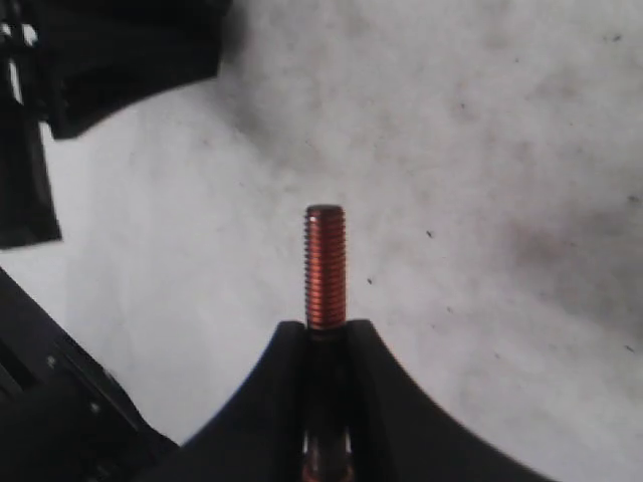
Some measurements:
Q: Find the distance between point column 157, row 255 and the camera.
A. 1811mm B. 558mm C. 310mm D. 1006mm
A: C.
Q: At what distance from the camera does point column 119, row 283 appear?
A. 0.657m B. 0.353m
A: B.
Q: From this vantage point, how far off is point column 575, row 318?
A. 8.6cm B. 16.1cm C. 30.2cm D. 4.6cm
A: B.
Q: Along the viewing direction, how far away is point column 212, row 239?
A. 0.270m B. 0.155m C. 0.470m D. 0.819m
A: A.
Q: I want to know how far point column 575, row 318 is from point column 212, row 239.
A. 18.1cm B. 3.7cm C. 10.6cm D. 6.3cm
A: A.
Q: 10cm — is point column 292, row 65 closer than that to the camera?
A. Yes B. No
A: B.
